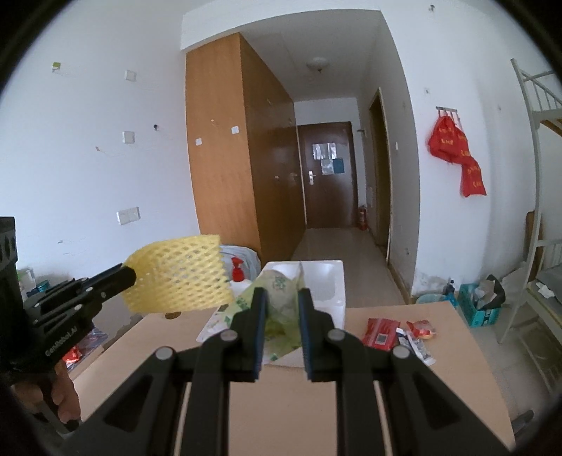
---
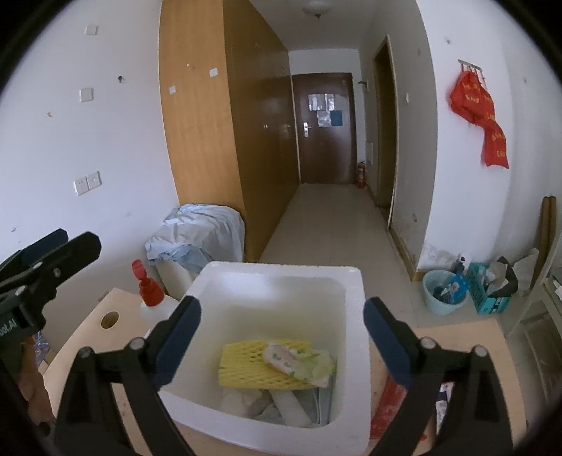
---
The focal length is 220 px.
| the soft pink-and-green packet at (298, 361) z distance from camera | 0.19 meters |
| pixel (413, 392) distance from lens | 0.04 meters |
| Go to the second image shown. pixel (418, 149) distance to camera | 1.18 meters |
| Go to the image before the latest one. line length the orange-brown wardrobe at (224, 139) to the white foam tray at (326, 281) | 1.54 meters |
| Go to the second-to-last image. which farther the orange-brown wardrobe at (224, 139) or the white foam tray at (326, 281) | the orange-brown wardrobe |
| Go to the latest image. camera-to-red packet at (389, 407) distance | 0.17 meters |
